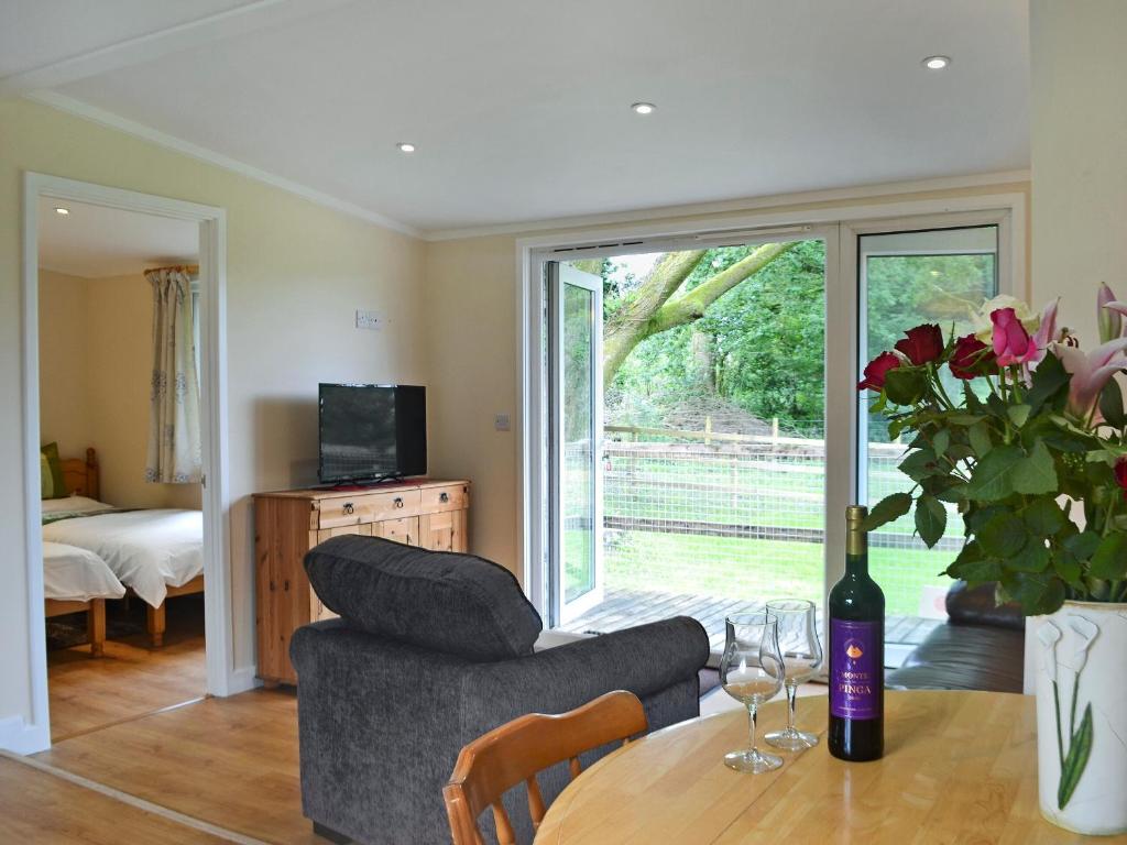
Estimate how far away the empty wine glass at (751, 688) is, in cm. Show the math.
Endpoints: (751, 612), (751, 774)
Physical size: about 21.8 cm
Size in pixels = 774 - 612 = 162 px
Focal length: about 920 px
Depth = focal length * physical size / size in pixels = 920 * 21.8 / 162 = 123.8 cm
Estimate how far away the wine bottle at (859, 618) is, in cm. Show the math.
Endpoints: (856, 504), (856, 762)
Physical size: about 33.1 cm
Size in pixels = 762 - 504 = 258 px
Depth = focal length * physical size / size in pixels = 920 * 33.1 / 258 = 118.0 cm
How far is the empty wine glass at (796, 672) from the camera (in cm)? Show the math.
Endpoints: (794, 599), (793, 752)
Physical size: about 21.3 cm
Size in pixels = sqrt((794 - 793)^2 + (752 - 599)^2) = 153 px
Depth = focal length * physical size / size in pixels = 920 * 21.3 / 153 = 128.1 cm
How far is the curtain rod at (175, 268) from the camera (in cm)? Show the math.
Endpoints: (144, 269), (199, 270)
Physical size: about 38.4 cm
Size in pixels = sqrt((199 - 144)^2 + (270 - 269)^2) = 55 px
Depth = focal length * physical size / size in pixels = 920 * 38.4 / 55 = 642.3 cm
